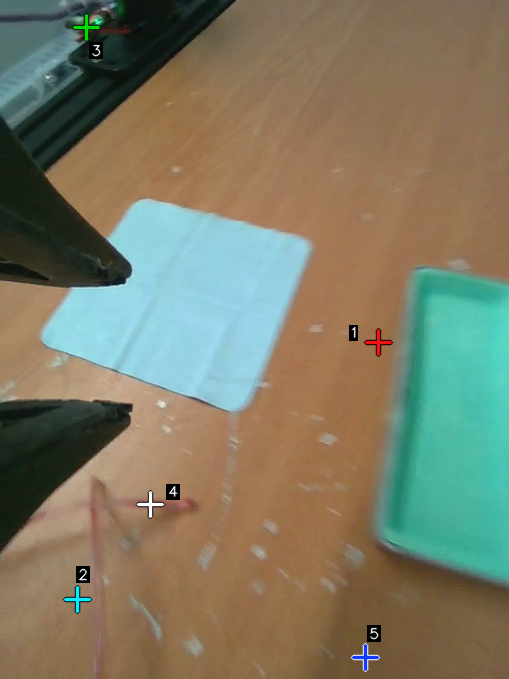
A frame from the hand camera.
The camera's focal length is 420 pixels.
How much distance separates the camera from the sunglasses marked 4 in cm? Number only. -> 20.4
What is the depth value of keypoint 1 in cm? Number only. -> 24.6
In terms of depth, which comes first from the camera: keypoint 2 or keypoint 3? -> keypoint 2
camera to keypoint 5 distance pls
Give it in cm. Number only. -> 17.1
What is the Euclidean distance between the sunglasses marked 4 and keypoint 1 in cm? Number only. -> 15.4
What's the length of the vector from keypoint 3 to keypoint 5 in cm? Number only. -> 57.4
